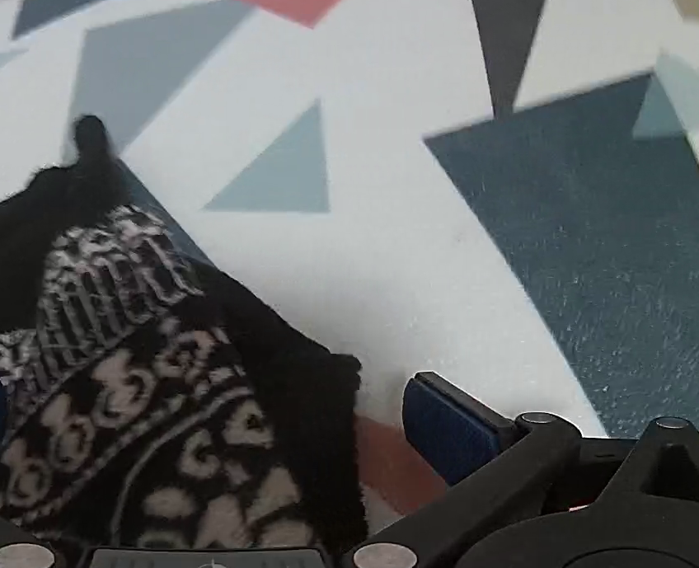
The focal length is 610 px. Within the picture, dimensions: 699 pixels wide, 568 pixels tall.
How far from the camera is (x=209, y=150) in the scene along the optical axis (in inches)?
9.75

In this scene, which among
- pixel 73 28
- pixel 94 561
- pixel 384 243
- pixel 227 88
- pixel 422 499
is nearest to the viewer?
pixel 94 561

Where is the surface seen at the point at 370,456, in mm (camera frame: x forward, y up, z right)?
(158, -45, 7)

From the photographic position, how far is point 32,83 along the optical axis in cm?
30.1

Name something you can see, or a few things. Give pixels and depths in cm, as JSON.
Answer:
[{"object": "table", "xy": [522, 69], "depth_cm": 25.7}]

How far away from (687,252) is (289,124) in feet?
0.543

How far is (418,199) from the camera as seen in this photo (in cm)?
22.1

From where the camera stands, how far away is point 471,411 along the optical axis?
112 millimetres

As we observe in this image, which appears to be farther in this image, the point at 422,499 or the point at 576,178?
the point at 576,178

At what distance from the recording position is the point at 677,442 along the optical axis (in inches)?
3.37

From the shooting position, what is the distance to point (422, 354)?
18.7cm

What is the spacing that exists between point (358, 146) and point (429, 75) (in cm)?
5.3

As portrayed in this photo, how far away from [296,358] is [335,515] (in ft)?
0.162

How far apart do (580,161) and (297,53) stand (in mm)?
142

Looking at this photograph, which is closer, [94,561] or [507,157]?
[94,561]

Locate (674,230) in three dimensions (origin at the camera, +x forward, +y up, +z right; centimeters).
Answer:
(20.1, 1.6, 11.9)

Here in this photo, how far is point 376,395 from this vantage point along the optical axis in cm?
17.8

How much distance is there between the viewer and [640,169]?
218 mm
